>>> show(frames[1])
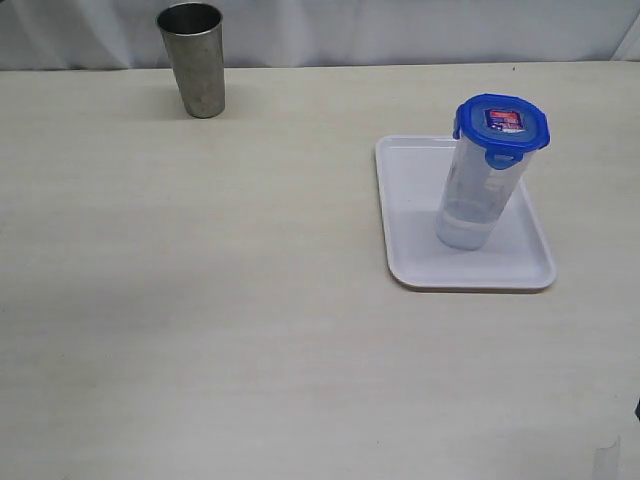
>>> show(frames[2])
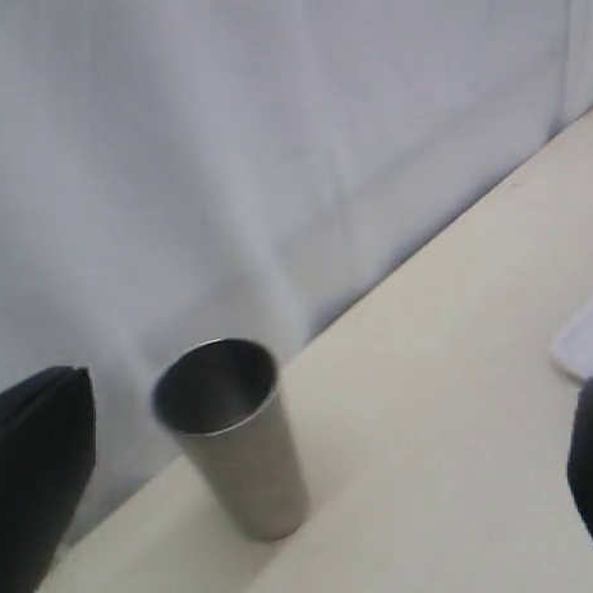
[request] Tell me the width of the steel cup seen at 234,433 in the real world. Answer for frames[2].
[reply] ~6.9 cm
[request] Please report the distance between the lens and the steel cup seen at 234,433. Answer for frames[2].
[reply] ~39.1 cm
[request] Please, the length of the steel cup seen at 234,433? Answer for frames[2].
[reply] ~15.1 cm
